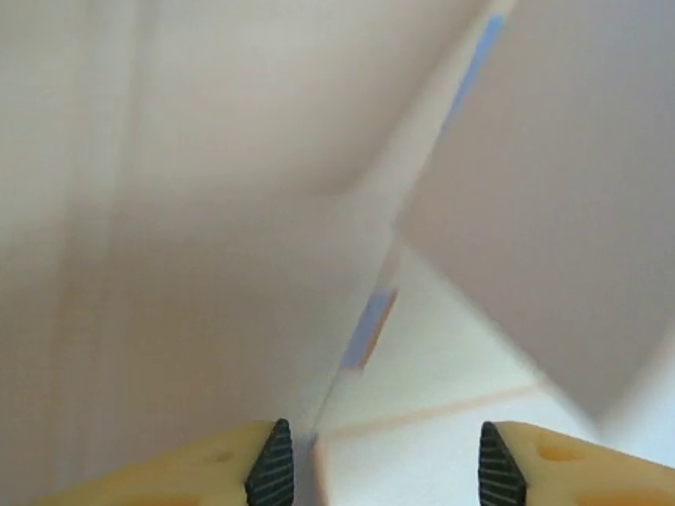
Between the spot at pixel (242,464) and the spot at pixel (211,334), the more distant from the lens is the spot at pixel (211,334).
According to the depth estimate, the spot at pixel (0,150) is 9.4 cm from the camera.
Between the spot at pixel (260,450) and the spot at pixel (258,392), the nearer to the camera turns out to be the spot at pixel (260,450).
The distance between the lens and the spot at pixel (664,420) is 17.1 cm.
